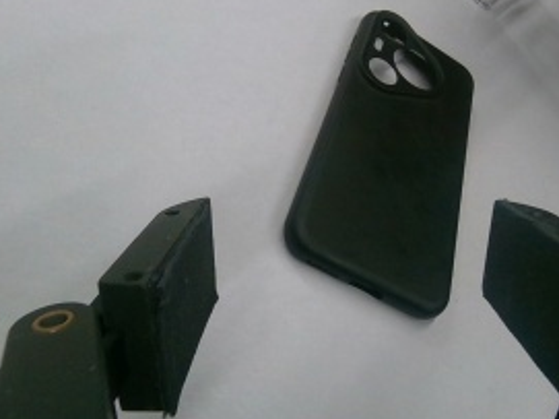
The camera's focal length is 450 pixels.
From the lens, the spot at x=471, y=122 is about 26 cm away.
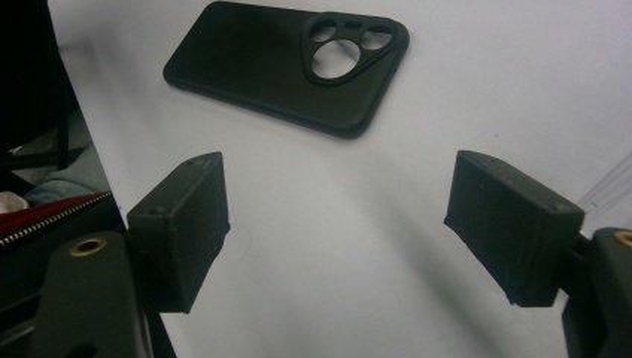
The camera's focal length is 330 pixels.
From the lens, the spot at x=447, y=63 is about 18 cm away.
